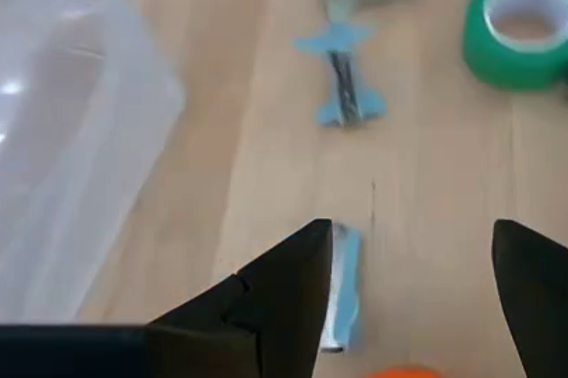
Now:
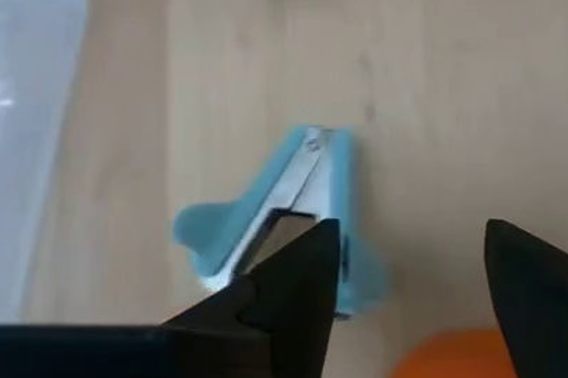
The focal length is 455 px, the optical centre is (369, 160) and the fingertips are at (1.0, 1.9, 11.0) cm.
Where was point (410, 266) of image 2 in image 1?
[388, 324]
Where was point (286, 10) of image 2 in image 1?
[329, 141]
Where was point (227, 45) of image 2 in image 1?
[283, 155]
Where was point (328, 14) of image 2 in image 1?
[357, 151]
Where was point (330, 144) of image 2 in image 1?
[347, 239]
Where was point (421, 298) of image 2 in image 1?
[393, 346]
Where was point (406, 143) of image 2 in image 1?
[395, 245]
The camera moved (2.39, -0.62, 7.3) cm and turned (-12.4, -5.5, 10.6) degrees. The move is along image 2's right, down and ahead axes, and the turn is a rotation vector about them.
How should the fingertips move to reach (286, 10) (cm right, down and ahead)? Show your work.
In image 1: (329, 141)
Lens distortion: small
Corrected for the turn = (329, 141) rotated by (12.4, 5.5, -10.6) degrees = (360, 45)
Shift in x = 360 − 286 = 74 px
Pixels from centre = 360 − 369 = -9 px
Depth = (focal length × move right − pixels from centre × move ahead) / shift = (455 × 2.39 − (-9) × 7.3) / 74 = (1087.45 − (-65.7)) / 74 = 1153.15 / 74 = 15.6 cm
Right of the camera = (x − centre x) × depth / focal length = (286 − 369) × 15.6 / 455 = -2.8 cm
Down from the camera = (y − centre y) × depth / focal length = (10 − 160) × 15.6 / 455 = -5.1 cm
Offset = (right, down, depth) − fingertips = (-2.8, -5.1, 15.6) − (1.0, 1.9, 11.0) = (-3.8, -7.0, 4.6) cm
Between the fingers? no
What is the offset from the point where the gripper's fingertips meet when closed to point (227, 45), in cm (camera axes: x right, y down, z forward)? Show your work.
In image 1: (283, 155)
Lens distortion: small
Corrected for the turn = (283, 155) rotated by (12.4, 5.5, -10.6) degrees = (317, 68)
Shift in x = 317 − 227 = 90 px
Pixels from centre = 317 − 369 = -52 px
Depth = (focal length × move right − pixels from centre × move ahead) / shift = (455 × 2.39 − (-52) × 7.3) / 90 = (1087.45 − (-379.6)) / 90 = 1467.05 / 90 = 16.3 cm
Right of the camera = (x − centre x) × depth / focal length = (227 − 369) × 16.3 / 455 = -5.1 cm
Down from the camera = (y − centre y) × depth / focal length = (45 − 160) × 16.3 / 455 = -4.1 cm
Offset = (right, down, depth) − fingertips = (-5.1, -4.1, 16.3) − (1.0, 1.9, 11.0) = (-6.1, -6.0, 5.3) cm
Between the fingers? no
